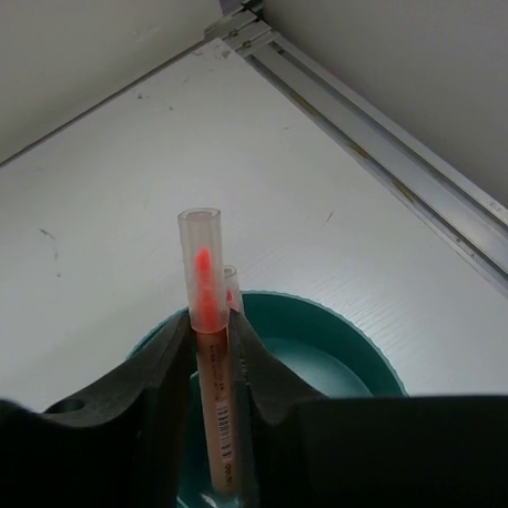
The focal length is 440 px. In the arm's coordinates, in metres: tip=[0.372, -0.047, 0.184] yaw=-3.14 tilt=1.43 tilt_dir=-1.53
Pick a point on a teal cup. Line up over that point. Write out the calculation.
Teal cup: pixel (345, 329)
Where the gripper would land: (209, 322)
Error right in the picture ≈ 0.046 m
Error up in the picture ≈ 0.022 m
Picture right, in the arm's axes = (cos(yaw), sin(yaw)) = (cos(-3.14), sin(-3.14)) = (-1.000, -0.002)
Picture up, in the arm's axes = (-sin(yaw), cos(yaw)) = (0.002, -1.000)
Move = error right × picture right + error up × picture up = 0.046 × (-1.000, -0.002) + 0.022 × (0.002, -1.000) = (-0.046, -0.022) m
Target = tip + move = (0.372, -0.047) + (-0.046, -0.022) = (0.326, -0.069) m
Distance to move = √((-0.046)² + (-0.022)²) = 0.051 m
Lined up to begin with (within 0.02 m)? 0.051 ≥ 0.02, so no
